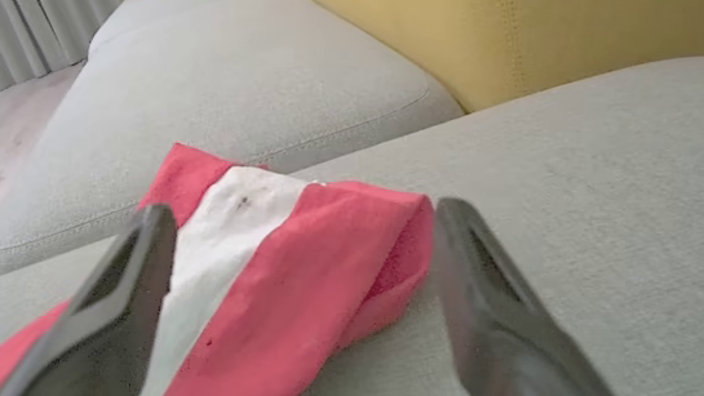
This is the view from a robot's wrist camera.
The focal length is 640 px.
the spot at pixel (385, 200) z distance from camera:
285 mm.
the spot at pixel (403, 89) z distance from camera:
710 mm.
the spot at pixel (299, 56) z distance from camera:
852 mm.
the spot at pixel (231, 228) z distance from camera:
266 mm.
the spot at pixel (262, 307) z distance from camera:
243 mm.
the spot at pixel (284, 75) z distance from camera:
787 mm.
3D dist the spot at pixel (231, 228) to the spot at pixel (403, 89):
476 mm.
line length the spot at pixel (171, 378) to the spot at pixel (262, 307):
42 mm.
